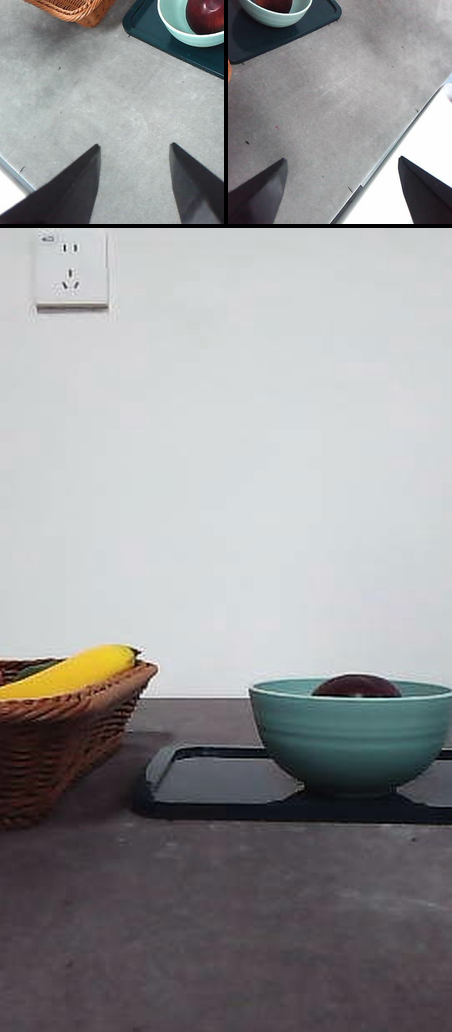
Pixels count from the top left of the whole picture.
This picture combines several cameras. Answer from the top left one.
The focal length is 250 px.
Along where the gripper points, the separation between its tips and the pale green bowl at [174, 12] is 275 millimetres.
You point straight at the plum at [210, 9] after moving 93 millimetres to the right and 51 millimetres up.
In the plane normal to the approach direction, the tool must move to align with the pale green bowl at [174, 12] by 58 millimetres to the right and 44 millimetres up.
Ignoring sideways offset, the plum at [210, 9] is ahead of the fingertips along the gripper's axis by 225 millimetres.
